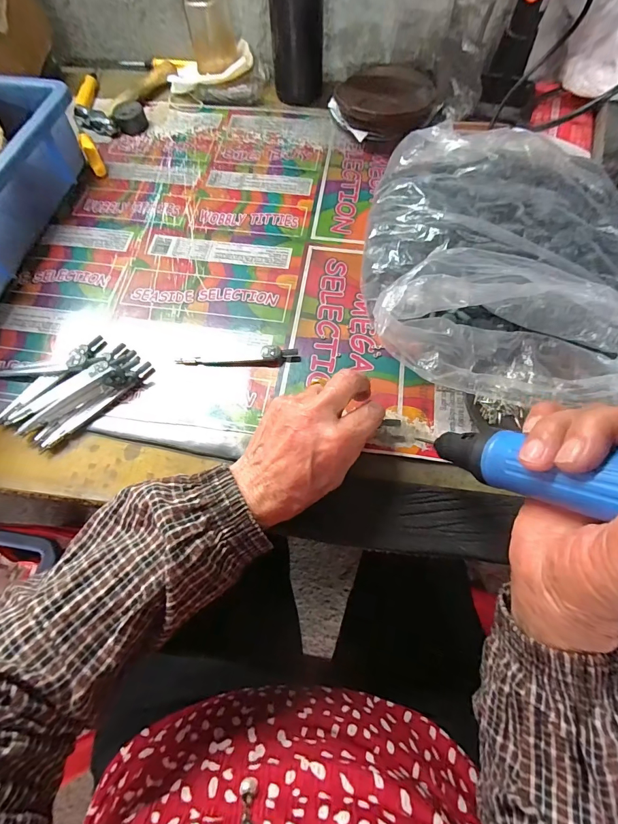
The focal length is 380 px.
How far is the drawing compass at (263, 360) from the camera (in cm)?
34.9
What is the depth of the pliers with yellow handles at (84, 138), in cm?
49.3
